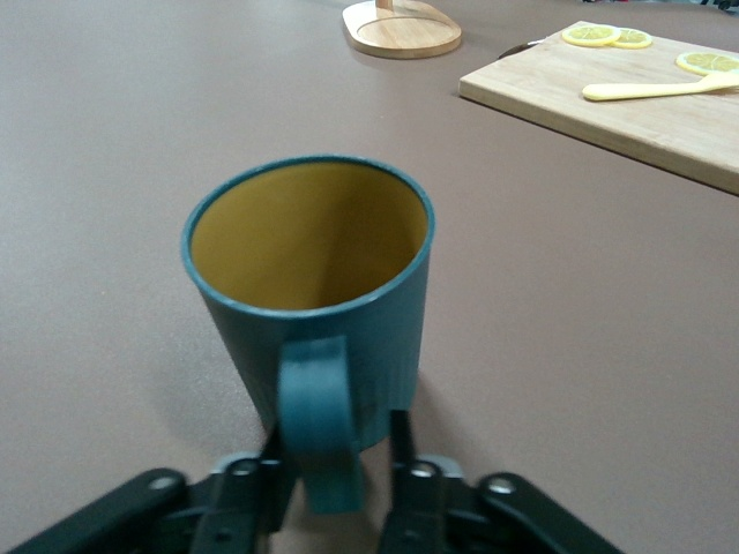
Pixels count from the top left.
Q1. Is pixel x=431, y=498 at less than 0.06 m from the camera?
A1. No

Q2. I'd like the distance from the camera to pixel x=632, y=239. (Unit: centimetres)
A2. Estimated at 27.5 cm.

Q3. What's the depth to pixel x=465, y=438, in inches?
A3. Somewhere near 7.5 in.

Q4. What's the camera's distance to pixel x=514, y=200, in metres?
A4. Depth: 0.309 m.

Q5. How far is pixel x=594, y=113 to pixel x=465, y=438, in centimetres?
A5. They're about 30.5 cm apart.

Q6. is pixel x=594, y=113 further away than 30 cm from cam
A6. Yes

